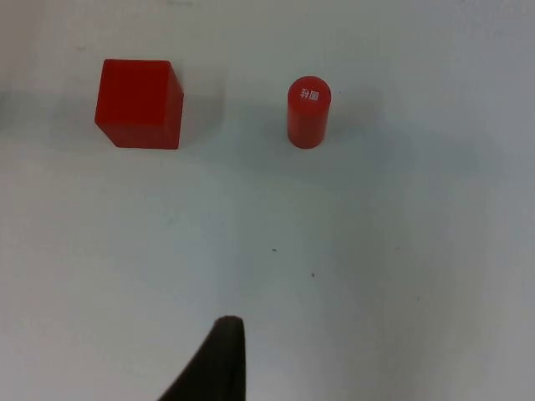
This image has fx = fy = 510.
Starting your eye at the red cylinder at (309,93) in the image and moving it to the cube at (138,114), does your gaze move left or right? Answer: Left.
Suppose the cube at (138,114) is dragged straight away from the red cylinder at (309,93). Which way does it move in the camera's view, right or left? Answer: Left.
